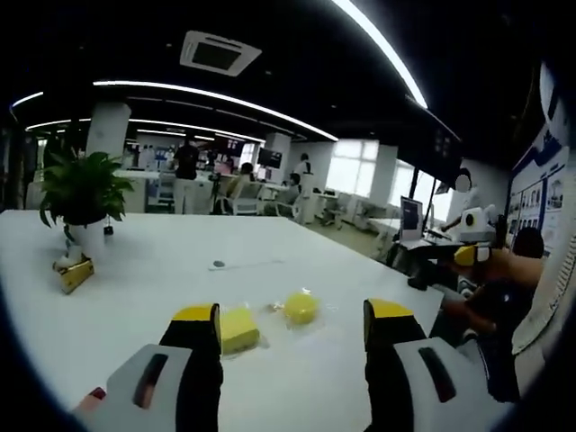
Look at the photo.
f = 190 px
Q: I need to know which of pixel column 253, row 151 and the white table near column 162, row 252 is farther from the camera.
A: Pixel column 253, row 151 is further away.
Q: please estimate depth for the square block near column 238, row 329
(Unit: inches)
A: The camera is 11.4 inches from the square block near column 238, row 329.
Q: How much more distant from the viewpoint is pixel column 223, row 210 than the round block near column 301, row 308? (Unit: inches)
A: It's 99.6 inches farther away.
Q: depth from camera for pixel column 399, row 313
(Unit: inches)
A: Depth: 3.1 inches.
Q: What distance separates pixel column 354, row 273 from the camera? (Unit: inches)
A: Looks like 27.7 inches.
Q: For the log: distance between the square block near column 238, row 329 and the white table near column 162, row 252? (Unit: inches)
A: About 17.1 inches, straight-line.
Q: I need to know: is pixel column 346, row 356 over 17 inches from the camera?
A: No
